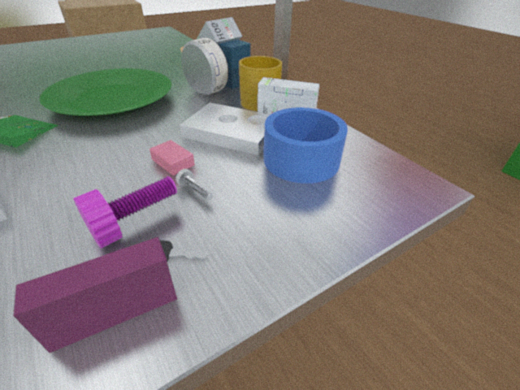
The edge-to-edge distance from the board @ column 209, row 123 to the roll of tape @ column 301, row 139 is 0.6cm.
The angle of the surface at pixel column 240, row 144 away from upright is 0°.
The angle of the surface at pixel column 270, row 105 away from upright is 0°.
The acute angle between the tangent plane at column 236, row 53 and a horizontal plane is 90°.
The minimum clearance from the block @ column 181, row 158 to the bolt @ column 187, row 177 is 2.0cm.
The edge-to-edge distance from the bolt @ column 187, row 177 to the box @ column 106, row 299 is 8.9cm.
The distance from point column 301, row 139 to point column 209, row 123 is 12.6cm.
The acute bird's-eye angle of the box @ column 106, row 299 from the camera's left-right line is 28°.
